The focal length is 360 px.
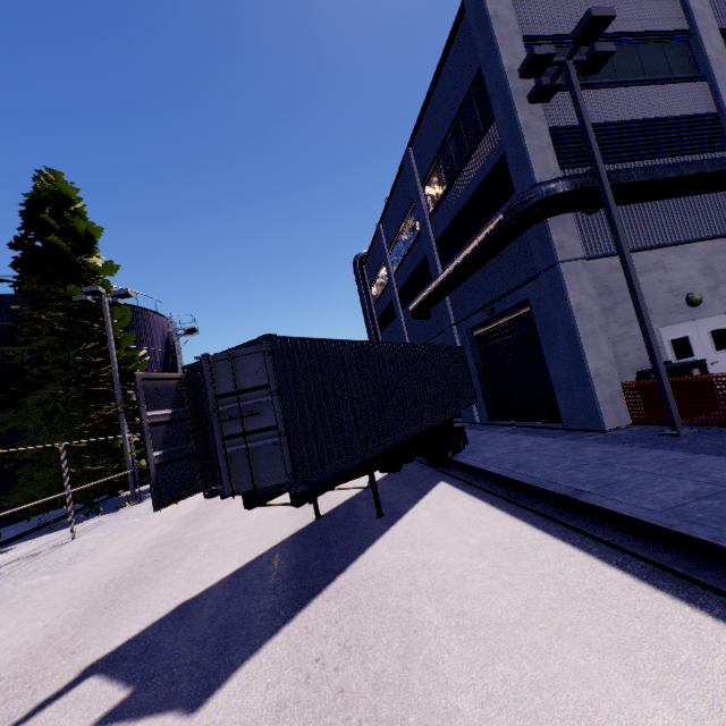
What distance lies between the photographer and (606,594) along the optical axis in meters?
3.74

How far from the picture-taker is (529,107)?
11.3m

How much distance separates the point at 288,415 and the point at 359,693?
10.9ft

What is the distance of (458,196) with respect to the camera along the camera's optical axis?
15852 millimetres

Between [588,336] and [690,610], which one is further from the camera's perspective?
[588,336]

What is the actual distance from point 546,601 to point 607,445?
591cm

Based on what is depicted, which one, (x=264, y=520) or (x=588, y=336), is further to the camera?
(x=588, y=336)

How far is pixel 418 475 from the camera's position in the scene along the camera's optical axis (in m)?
10.6

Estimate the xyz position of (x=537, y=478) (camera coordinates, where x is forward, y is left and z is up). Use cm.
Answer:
(705, -338, -224)

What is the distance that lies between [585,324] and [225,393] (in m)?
10.1

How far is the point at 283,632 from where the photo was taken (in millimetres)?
4320

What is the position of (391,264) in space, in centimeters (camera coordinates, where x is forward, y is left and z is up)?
(2709, -216, 732)

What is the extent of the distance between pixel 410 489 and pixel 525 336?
7.91 m

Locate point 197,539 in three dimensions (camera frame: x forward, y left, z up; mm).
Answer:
(8984, 4085, -4366)

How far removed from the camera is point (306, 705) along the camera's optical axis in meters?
3.17

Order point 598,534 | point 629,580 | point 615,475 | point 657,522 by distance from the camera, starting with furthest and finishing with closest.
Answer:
point 615,475 > point 598,534 > point 657,522 > point 629,580

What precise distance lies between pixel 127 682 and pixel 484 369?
1597cm

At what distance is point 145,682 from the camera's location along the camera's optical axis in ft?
13.0

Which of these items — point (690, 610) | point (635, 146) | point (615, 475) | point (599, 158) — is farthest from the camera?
point (635, 146)

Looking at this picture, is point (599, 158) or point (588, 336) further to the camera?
point (588, 336)

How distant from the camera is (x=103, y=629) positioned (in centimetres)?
539

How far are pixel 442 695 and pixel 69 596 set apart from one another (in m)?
7.75

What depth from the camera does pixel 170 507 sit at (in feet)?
46.4
